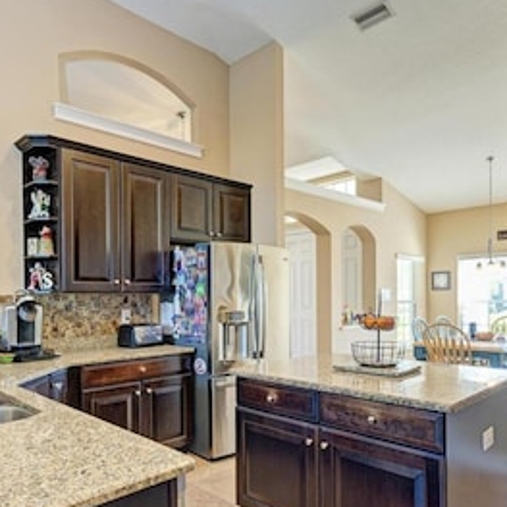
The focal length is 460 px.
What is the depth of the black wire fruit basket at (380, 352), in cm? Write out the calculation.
Edges: (351, 352), (402, 355)
Actual size ≈ 27.7 cm
Size in the image = sqrt((402 - 351)^2 + (355 - 352)^2) = 51 px
Distance from the camera = focal length * actual size / size in the image = 460 * 27.7 / 51 = 249.8 cm
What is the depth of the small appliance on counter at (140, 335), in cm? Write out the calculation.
Edges: (117, 335), (163, 335)
Actual size ≈ 37.8 cm
Size in the image = 163 - 117 = 46 px
Distance from the camera = focal length * actual size / size in the image = 460 * 37.8 / 46 = 378.0 cm
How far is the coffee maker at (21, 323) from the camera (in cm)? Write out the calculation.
Edges: (23, 294), (23, 351)
Actual size ≈ 36.3 cm
Size in the image = 351 - 294 = 57 px
Distance from the camera = focal length * actual size / size in the image = 460 * 36.3 / 57 = 292.9 cm
